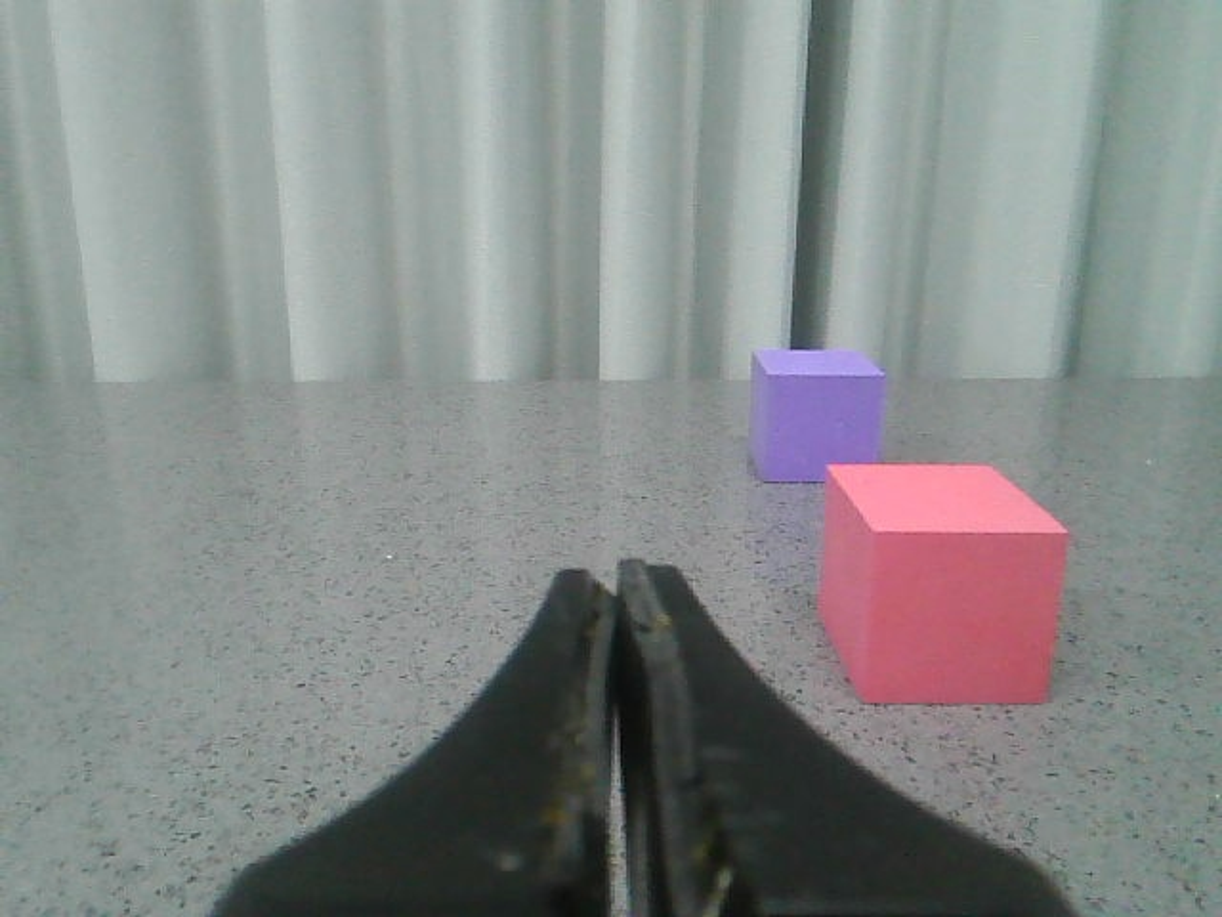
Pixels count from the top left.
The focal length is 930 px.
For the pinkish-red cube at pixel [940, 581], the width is 0.083 meters.
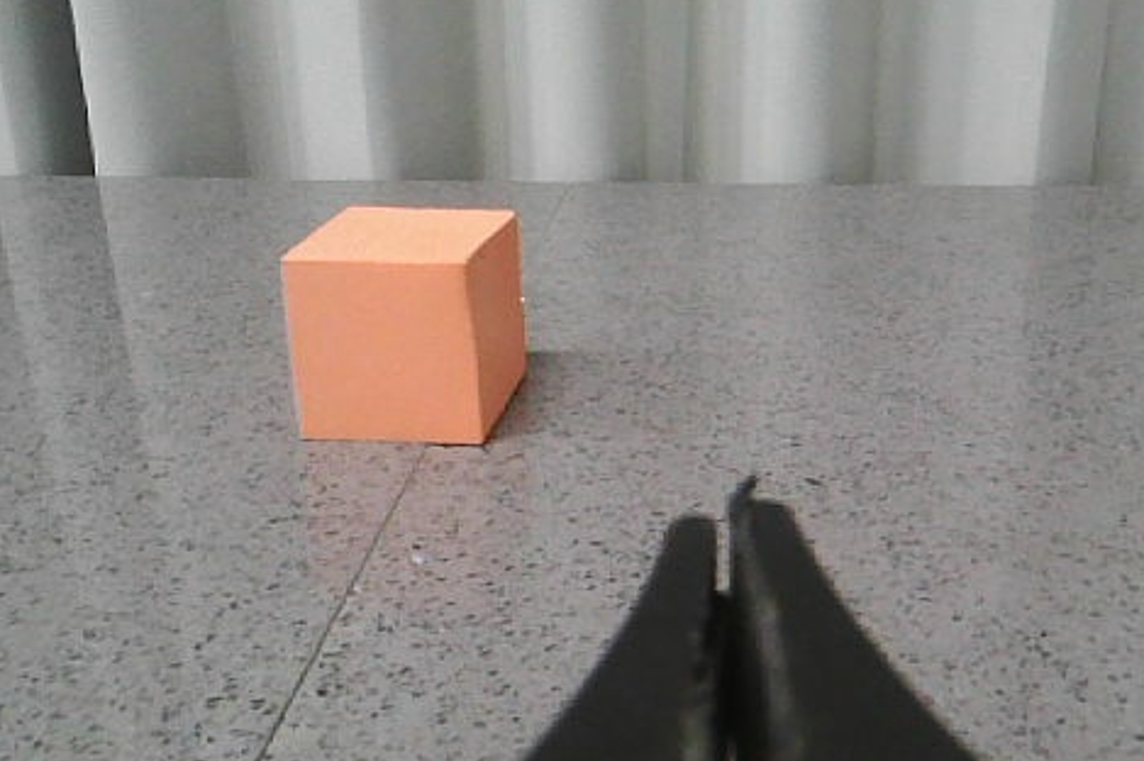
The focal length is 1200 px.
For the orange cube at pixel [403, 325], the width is 0.082 meters.
